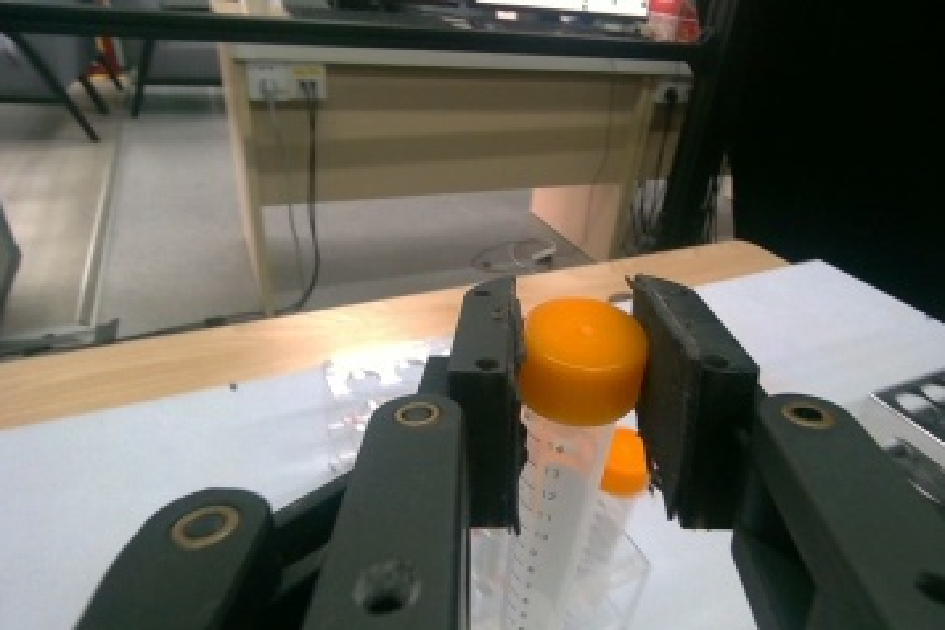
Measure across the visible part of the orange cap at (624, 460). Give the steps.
Actual size: about 2.0 cm
Edge pixels: (624, 430), (624, 496)
Apparent size = 496 - 430 = 66 px
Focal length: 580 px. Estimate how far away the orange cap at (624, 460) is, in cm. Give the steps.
Distance from the camera = focal length * actual size / apparent size = 580 * 2.0 / 66 = 17.6 cm
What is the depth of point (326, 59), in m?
1.324
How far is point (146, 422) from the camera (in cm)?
32.7
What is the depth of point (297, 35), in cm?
105.5
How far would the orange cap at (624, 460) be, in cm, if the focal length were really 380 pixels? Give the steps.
Distance from the camera = focal length * actual size / apparent size = 380 * 2.0 / 66 = 11.5 cm
